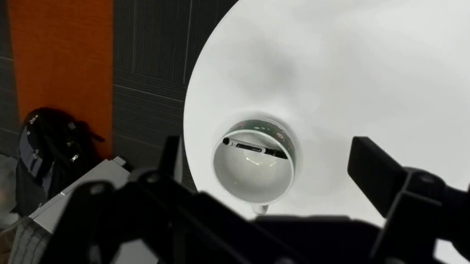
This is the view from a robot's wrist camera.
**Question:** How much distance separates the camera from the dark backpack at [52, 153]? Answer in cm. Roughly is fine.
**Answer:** 149 cm.

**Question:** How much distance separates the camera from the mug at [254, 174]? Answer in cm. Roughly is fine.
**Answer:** 51 cm.

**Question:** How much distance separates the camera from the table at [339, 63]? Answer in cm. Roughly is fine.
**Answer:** 44 cm.

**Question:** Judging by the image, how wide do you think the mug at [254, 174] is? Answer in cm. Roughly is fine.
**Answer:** 11 cm.

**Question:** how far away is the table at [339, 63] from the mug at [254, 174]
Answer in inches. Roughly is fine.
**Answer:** 8 in.

